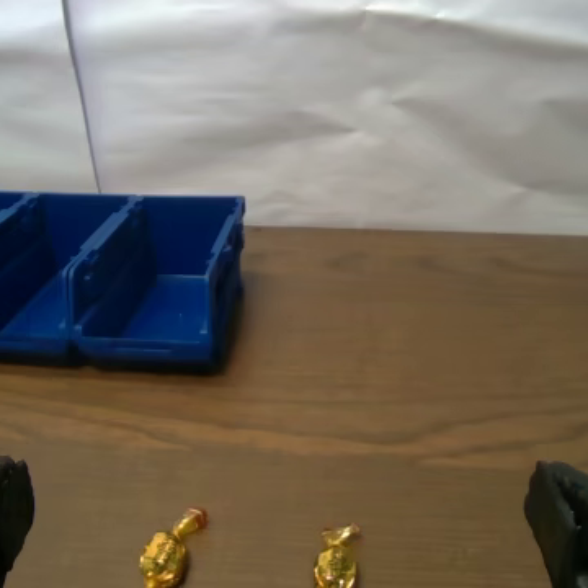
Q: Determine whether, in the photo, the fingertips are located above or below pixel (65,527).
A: Above.
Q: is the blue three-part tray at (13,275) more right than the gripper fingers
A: Nope.
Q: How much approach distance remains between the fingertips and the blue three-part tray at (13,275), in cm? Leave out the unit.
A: 31.6
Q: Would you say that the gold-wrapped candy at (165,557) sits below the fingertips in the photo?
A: Yep.
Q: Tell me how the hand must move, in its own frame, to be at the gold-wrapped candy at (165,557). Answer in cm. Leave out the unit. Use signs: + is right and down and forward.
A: (-5.8, 15.3, 8.9)
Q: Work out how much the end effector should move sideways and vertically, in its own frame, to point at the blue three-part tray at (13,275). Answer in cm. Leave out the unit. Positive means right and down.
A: (-22.8, 11.6)
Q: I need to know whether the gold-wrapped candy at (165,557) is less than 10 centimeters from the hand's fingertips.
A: Nope.
